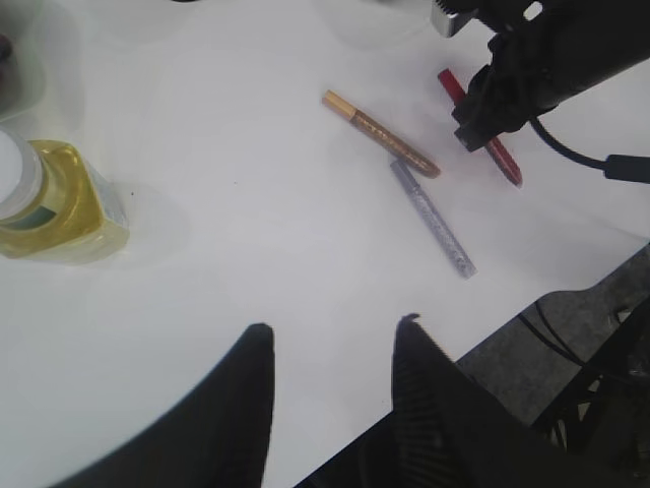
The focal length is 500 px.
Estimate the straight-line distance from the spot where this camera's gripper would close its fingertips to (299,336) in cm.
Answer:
31.9

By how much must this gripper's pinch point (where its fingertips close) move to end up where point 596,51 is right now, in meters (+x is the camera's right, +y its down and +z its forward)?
(0.151, -0.131, 0.165)

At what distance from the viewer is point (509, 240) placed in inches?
19.23

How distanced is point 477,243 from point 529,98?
0.552 feet

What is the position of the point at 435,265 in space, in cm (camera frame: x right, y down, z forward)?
(10.3, 3.6, 46.8)

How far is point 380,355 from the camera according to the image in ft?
1.47

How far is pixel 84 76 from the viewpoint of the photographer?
41.3 cm

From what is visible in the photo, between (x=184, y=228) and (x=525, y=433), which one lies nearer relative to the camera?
(x=525, y=433)

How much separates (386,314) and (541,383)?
104.3cm

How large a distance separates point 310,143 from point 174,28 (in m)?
0.15

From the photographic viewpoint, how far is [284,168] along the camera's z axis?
17.48 inches

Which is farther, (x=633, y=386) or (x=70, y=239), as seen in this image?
(x=633, y=386)

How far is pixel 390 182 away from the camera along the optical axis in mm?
466

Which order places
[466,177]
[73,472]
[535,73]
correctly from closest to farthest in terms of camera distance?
[535,73], [73,472], [466,177]

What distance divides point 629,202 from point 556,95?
0.26 metres

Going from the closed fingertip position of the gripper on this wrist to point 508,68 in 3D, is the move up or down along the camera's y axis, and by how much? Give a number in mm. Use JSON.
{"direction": "up", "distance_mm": 142}

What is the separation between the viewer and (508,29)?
33.9 centimetres

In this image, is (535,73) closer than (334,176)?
Yes

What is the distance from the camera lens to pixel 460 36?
499mm

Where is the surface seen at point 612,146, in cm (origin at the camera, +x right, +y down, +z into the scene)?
(30.0, -8.4, 52.7)

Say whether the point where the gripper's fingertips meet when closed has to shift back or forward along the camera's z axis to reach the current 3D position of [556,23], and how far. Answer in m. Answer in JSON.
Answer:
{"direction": "forward", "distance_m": 0.181}

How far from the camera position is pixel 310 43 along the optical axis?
461 millimetres

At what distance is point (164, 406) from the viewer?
1.317ft

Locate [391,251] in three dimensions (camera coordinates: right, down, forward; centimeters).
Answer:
(6.1, 2.2, 45.9)

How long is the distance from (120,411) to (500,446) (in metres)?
0.39

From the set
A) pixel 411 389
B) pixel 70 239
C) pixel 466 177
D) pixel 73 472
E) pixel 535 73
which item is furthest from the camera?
pixel 466 177

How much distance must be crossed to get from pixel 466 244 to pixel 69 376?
1.173 ft
